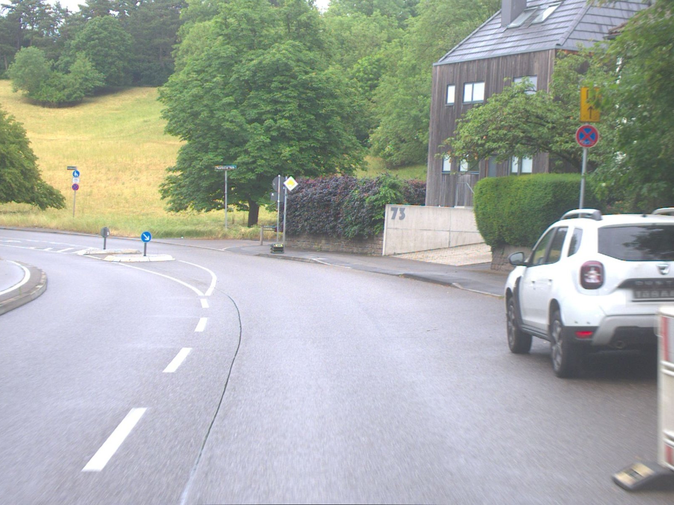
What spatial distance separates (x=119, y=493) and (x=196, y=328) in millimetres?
12975

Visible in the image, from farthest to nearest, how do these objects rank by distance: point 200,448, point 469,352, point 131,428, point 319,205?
point 319,205 → point 469,352 → point 131,428 → point 200,448

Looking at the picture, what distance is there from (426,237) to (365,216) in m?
2.78

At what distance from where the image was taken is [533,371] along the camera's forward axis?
49.8ft

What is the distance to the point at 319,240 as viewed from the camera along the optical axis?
59.3 m

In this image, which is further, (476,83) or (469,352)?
(476,83)

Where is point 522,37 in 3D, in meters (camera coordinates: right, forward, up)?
(7.36, 57.48, 8.50)

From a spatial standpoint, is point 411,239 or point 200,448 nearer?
point 200,448

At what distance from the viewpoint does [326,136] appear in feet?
258

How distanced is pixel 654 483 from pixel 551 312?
23.9ft

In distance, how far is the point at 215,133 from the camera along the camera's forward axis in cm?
7923

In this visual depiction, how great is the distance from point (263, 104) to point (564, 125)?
139ft

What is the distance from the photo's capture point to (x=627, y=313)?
13.7 meters

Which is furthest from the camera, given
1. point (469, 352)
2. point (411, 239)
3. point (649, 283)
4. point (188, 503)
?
point (411, 239)

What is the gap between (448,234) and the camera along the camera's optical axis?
52043mm

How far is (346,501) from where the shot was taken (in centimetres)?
805

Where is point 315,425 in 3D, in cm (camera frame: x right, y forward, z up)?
(-16, 1095, -131)

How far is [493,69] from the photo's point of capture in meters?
57.8

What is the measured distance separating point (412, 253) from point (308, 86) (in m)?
28.5

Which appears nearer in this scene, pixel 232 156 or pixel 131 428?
pixel 131 428

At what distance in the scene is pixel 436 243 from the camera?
51882 millimetres

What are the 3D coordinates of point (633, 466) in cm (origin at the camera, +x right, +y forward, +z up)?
(191, 932, -137)

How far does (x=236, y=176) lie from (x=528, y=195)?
4209 cm
